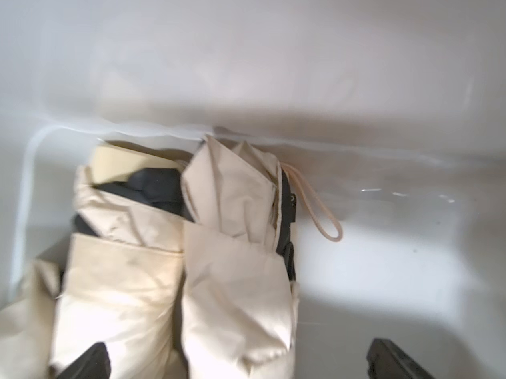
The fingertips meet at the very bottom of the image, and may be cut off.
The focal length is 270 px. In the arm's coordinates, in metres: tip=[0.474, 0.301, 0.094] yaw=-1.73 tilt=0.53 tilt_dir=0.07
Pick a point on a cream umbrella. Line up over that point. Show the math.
Cream umbrella: at (237, 293)
Spot straight below the gripper: (254, 332)
Offset right in the image ≈ -0.008 m
Offset up in the image ≈ 0.016 m
Image right, in the arm's axes = (cos(yaw), sin(yaw)) = (cos(-1.73), sin(-1.73)) = (-0.159, -0.987)
Image up, in the arm's axes = (-sin(yaw), cos(yaw)) = (0.987, -0.159)
Move = offset right · image right + offset up · image up = -0.008 · (-0.159, -0.987) + 0.016 · (0.987, -0.159) = (0.017, 0.005) m
Goal = tip + move = (0.474, 0.301) + (0.017, 0.005) = (0.491, 0.306) m
Length of the move = √(0.017² + 0.005²) = 0.018 m
Lined up before the move (within 0.02 m)? 0.018 < 0.02, so yes
